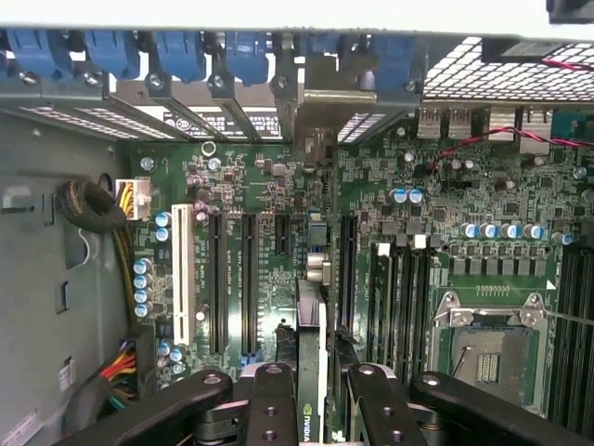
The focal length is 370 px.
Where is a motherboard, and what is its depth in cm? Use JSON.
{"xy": [438, 262], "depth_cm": 23.2}
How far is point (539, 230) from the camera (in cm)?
22.3
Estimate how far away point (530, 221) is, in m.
0.230
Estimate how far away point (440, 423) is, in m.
0.096
